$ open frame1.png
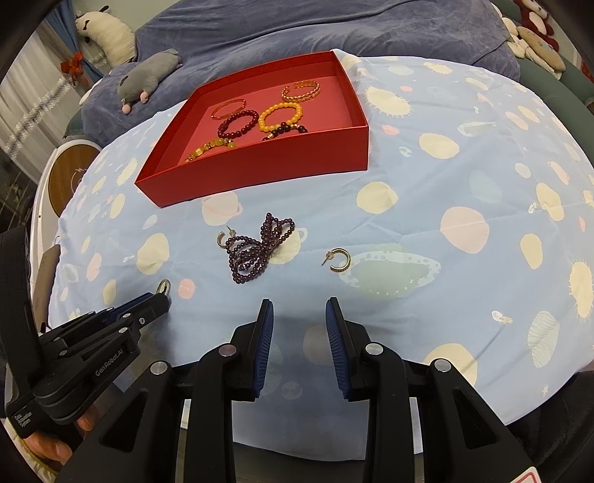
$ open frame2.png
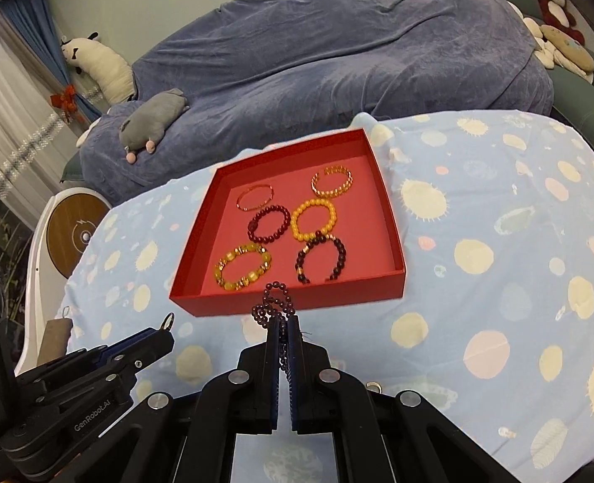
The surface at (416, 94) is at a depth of 71.7 centimetres.
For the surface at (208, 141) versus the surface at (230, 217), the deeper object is the surface at (208, 141).
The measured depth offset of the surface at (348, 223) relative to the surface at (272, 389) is 23.2 centimetres.
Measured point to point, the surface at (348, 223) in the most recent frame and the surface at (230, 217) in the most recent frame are 18.2 centimetres apart.
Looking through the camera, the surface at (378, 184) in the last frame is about 29.3 centimetres away.
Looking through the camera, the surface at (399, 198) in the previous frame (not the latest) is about 17.6 centimetres away.
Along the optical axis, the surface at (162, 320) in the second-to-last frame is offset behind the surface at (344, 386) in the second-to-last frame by 10.7 centimetres.
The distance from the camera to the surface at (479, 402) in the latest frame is 14.3 centimetres.
